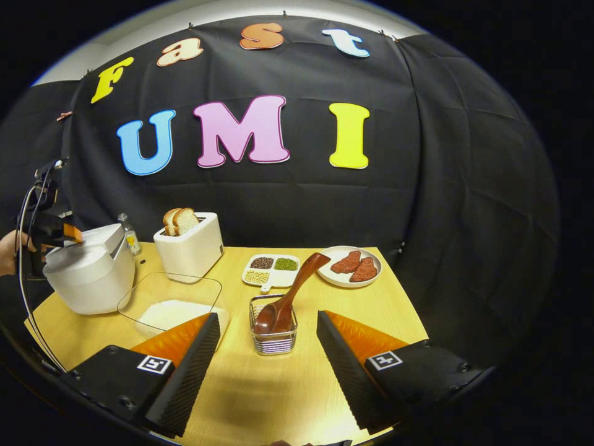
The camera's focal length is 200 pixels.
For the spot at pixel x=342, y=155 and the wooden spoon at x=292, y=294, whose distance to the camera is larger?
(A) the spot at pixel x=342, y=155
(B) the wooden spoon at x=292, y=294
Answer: (A)
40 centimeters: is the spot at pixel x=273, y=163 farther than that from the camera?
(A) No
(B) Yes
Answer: (B)
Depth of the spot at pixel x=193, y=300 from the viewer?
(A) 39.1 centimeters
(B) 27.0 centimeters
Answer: (A)
